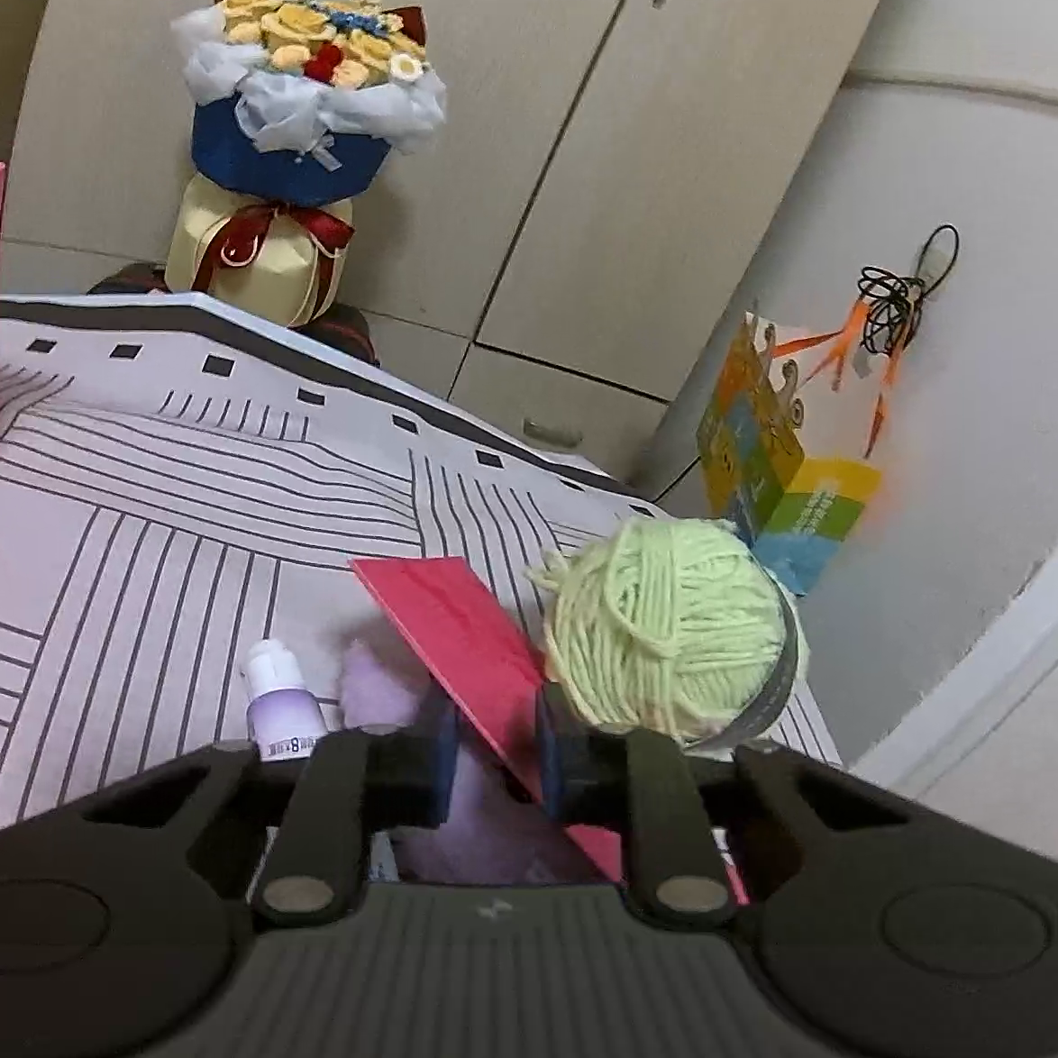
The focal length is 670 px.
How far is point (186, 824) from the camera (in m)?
0.069
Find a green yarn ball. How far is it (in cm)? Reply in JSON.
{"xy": [665, 631], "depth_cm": 18.4}
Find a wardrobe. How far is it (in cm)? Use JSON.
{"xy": [545, 269], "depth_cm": 87.2}
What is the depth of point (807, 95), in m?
0.730
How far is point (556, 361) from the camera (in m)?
0.972
